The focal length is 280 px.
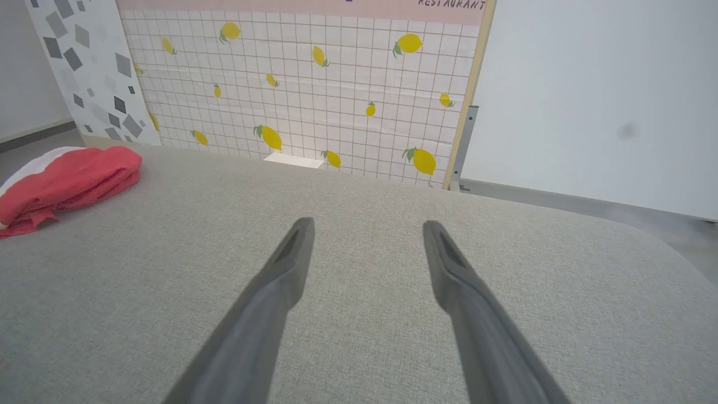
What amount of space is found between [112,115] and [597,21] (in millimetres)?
1871

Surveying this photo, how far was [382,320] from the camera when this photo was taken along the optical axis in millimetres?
248

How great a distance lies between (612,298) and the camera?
28.5 centimetres

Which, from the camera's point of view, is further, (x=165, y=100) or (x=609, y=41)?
(x=165, y=100)

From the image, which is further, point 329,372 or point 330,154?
point 330,154

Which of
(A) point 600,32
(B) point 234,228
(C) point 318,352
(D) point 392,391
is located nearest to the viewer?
(D) point 392,391

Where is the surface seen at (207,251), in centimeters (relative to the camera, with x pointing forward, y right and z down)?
(30.8, -16.9, 5.7)

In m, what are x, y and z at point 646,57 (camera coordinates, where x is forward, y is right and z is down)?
(0.765, 0.845, -0.419)

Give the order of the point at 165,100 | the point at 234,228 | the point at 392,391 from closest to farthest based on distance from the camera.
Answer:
the point at 392,391 < the point at 234,228 < the point at 165,100

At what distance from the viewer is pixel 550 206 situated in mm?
1060

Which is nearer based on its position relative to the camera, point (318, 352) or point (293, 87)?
point (318, 352)

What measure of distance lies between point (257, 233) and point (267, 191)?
10.3 cm

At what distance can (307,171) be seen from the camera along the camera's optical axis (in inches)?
19.90

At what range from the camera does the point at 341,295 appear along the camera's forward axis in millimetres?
268

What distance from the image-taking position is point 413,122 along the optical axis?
2.917 ft

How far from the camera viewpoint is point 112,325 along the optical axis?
23.5 centimetres

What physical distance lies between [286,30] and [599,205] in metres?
1.266

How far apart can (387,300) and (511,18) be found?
3.090 feet

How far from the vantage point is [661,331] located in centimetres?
25.3

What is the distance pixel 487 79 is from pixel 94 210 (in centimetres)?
104.0

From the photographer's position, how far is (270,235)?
0.333 metres

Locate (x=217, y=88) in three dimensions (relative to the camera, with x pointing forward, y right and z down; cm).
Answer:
(101.2, -52.1, -41.1)

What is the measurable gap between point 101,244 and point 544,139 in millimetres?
1174
